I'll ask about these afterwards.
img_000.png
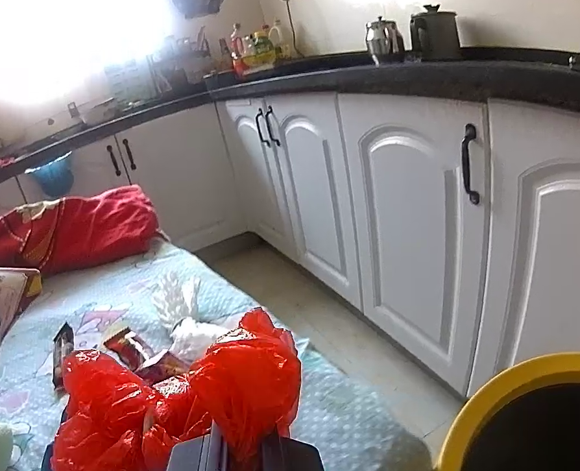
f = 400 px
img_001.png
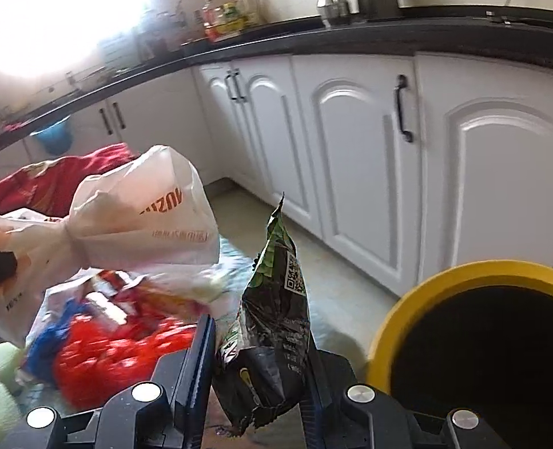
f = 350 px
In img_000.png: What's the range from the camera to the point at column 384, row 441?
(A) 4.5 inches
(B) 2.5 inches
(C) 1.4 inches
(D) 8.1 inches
D
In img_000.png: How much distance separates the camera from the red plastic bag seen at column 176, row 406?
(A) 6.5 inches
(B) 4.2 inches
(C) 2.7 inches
B
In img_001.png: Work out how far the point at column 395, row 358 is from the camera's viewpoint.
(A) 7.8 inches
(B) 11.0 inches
B
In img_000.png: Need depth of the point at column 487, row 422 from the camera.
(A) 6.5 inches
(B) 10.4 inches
B
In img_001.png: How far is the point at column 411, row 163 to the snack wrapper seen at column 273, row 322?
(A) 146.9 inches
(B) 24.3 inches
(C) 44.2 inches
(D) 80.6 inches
B
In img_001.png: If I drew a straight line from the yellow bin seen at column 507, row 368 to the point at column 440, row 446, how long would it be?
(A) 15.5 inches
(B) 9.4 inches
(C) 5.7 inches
A
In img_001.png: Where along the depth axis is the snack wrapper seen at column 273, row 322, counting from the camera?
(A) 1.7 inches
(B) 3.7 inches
B
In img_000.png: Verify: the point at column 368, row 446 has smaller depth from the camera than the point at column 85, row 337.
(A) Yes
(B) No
A
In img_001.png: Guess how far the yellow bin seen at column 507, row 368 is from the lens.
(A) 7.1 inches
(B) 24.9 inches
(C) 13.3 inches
C
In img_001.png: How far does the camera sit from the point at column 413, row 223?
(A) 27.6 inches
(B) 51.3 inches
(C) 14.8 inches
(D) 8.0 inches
A
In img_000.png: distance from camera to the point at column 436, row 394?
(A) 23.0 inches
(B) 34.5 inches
B
